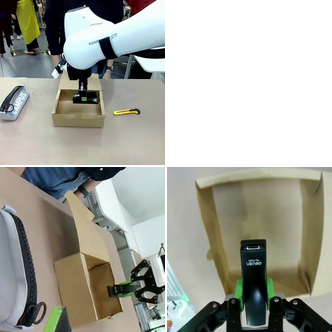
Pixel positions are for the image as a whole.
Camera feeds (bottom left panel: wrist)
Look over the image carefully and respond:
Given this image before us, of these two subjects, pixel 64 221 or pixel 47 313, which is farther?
pixel 64 221

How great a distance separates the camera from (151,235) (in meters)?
2.324

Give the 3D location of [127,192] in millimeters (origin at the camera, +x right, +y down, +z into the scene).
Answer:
(553, -723, 2828)

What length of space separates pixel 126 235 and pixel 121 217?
305 mm

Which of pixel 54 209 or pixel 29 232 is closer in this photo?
pixel 29 232

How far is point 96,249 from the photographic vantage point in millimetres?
718

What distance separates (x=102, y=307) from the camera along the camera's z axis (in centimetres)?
78.8

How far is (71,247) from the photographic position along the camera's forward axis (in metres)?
0.773

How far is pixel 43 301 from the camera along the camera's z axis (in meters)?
0.534

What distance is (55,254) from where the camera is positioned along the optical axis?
0.656 meters

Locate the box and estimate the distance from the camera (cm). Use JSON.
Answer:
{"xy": [80, 286], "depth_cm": 58.3}

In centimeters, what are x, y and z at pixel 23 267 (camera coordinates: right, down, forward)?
(-9.4, 2.9, 36.3)

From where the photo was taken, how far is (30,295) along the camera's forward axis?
0.362 metres

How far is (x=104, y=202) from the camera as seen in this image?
146.3cm

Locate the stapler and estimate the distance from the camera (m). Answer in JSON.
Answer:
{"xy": [124, 289], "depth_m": 0.654}

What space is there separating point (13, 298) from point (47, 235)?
32.4 cm

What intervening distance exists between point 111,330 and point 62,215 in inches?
17.84

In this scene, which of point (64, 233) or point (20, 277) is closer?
point (20, 277)

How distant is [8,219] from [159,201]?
314.9cm
